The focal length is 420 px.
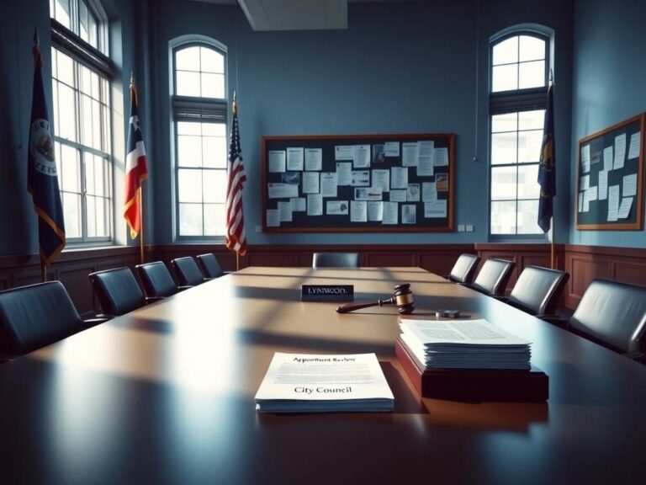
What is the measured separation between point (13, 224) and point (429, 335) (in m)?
3.57

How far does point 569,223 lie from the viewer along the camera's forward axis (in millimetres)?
5152

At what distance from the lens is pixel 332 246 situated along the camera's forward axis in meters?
5.54

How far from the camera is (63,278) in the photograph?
3803 mm

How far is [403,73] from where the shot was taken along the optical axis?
5469 mm

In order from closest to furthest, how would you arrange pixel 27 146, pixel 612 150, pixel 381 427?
pixel 381 427 < pixel 27 146 < pixel 612 150

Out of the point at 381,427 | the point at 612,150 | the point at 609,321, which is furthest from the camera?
the point at 612,150

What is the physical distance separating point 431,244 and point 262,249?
219 cm

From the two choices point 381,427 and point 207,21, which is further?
point 207,21

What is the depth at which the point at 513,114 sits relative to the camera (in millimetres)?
5402

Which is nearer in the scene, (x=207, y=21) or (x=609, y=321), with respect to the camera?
(x=609, y=321)

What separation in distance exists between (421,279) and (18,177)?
126 inches

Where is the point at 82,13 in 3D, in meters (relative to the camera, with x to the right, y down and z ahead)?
(-2.53, -2.41, 4.44)

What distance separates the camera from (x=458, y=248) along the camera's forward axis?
17.8 ft

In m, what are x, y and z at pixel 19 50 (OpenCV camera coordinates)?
(-2.41, -1.53, 3.35)

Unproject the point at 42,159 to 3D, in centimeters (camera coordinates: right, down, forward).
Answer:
(-220, -65, 331)

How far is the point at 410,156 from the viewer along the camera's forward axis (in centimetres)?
546

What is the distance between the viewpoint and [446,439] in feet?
2.11

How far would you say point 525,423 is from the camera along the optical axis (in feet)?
2.27

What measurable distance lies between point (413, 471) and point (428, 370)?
0.28 meters

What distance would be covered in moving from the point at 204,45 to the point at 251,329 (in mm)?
5270

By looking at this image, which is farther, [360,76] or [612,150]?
[360,76]

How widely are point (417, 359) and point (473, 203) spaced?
4898 millimetres
